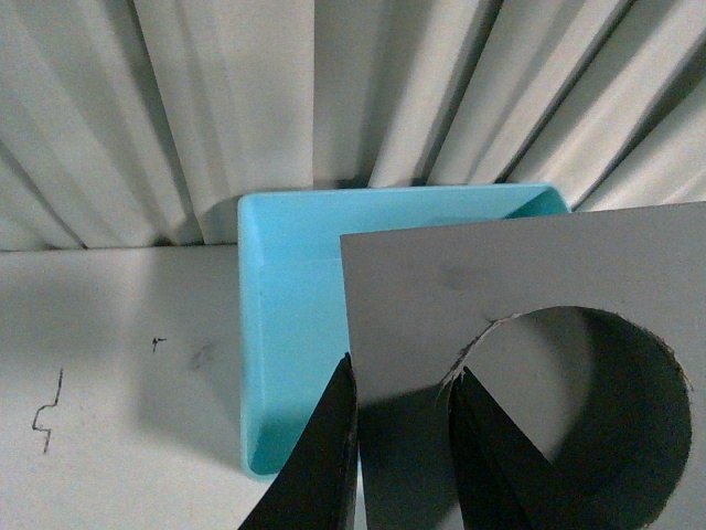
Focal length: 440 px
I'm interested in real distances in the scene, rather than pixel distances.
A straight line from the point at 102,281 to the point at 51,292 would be 1.8 in long.
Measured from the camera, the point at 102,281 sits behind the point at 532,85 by 4.7 in.
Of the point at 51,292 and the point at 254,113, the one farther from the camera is the point at 51,292.
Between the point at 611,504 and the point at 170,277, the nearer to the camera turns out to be the point at 611,504.
